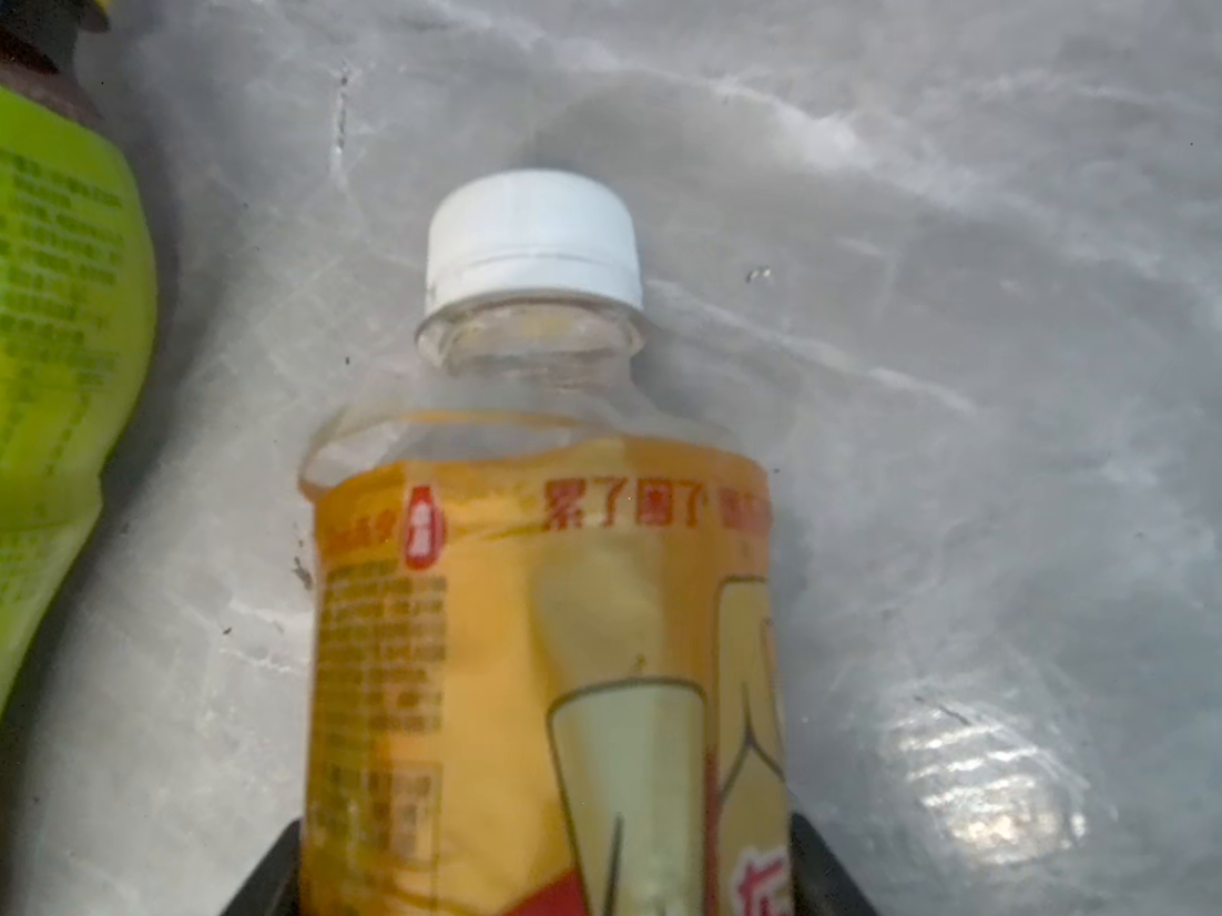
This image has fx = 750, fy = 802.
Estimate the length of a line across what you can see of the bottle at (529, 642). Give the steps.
Real size ≈ 4.9 cm
Opposite edges: (316, 642), (772, 642)
Size in the image = 772 - 316 = 456 px
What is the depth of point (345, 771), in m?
0.075
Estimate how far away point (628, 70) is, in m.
0.124
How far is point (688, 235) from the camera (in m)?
0.122
